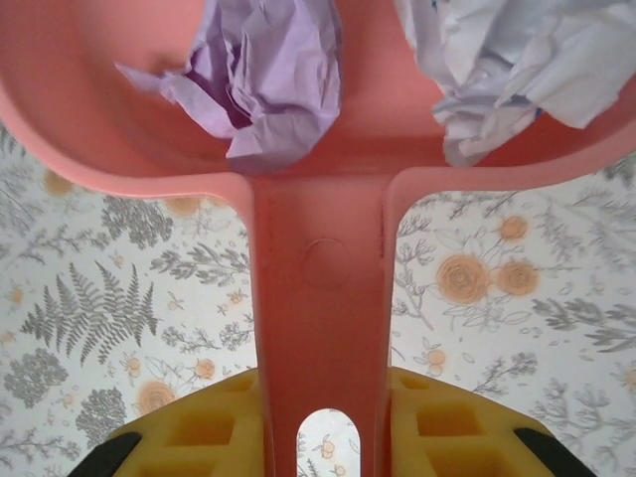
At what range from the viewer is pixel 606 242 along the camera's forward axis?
0.289 metres

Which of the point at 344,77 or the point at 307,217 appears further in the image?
the point at 344,77

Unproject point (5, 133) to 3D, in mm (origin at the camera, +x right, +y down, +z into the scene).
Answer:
(-347, -115, 422)

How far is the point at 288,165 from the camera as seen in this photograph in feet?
0.321

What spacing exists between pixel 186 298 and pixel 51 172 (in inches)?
8.20

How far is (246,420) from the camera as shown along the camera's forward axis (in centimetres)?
6.9

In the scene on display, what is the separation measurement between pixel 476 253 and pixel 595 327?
0.326ft

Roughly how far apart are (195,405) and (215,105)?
6.9cm

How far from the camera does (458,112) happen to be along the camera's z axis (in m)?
0.096

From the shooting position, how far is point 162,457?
0.198 feet

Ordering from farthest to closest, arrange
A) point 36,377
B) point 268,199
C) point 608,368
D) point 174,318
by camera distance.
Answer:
point 36,377
point 174,318
point 608,368
point 268,199

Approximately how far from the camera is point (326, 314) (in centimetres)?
7.0

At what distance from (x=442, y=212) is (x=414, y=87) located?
233 millimetres

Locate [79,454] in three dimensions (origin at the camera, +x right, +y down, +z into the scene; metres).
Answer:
(-0.230, 0.206, 0.365)

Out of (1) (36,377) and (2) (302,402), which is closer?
(2) (302,402)

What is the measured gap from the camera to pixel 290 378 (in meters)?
0.072

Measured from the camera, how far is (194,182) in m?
0.067

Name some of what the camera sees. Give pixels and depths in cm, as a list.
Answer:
- paper scraps (268, 84): 9.5 cm
- dustpan (318, 268): 6.9 cm
